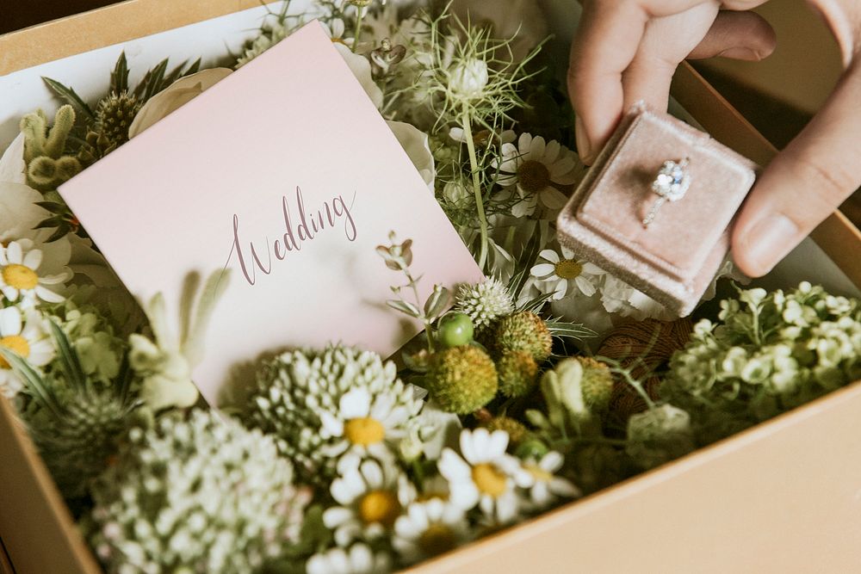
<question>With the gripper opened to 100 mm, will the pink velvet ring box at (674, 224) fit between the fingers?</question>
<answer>Yep.</answer>
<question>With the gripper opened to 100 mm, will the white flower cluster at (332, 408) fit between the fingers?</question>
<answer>Yep.</answer>
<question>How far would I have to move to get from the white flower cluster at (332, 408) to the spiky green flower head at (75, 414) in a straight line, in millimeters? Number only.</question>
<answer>75</answer>
